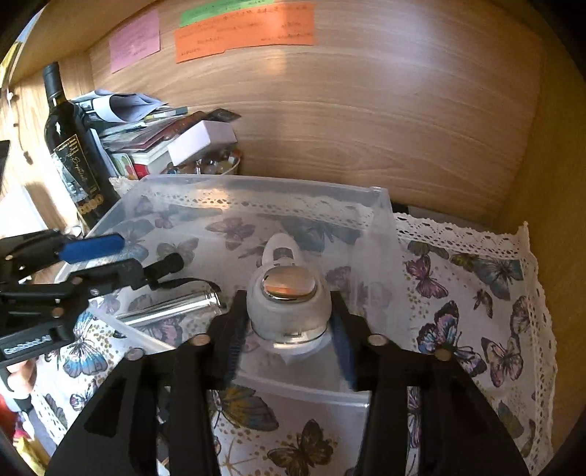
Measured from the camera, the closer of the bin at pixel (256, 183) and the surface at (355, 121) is the bin at pixel (256, 183).
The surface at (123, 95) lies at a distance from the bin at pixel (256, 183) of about 250 mm.
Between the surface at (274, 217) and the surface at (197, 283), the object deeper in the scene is the surface at (274, 217).
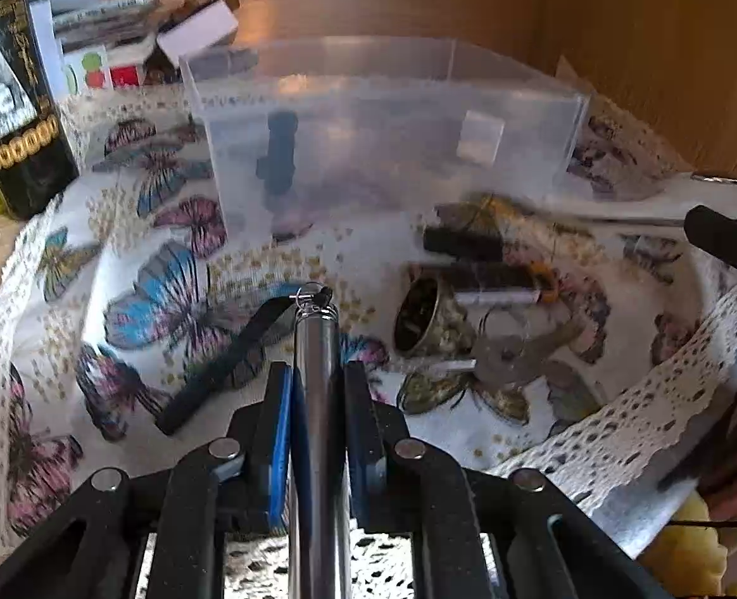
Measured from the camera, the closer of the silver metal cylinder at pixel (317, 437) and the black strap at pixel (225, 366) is the silver metal cylinder.
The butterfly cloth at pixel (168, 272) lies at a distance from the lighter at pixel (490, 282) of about 152 mm.
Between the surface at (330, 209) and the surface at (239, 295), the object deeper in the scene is the surface at (330, 209).
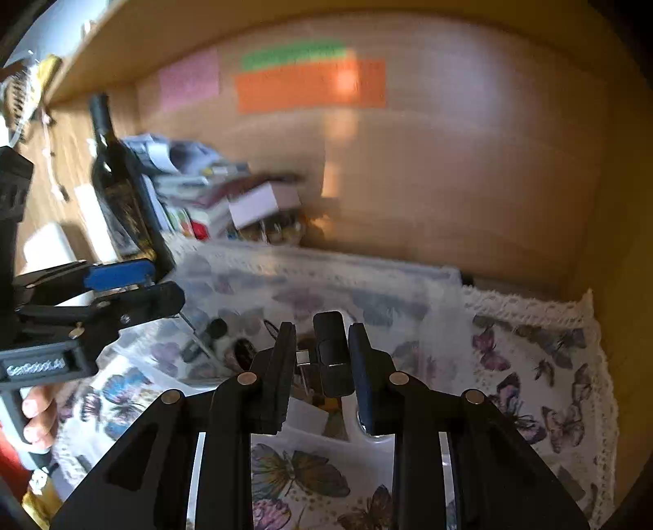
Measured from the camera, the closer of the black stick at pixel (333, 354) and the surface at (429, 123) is the black stick at pixel (333, 354).
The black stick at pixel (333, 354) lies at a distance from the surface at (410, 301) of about 177 mm.
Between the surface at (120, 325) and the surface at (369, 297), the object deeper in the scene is the surface at (369, 297).
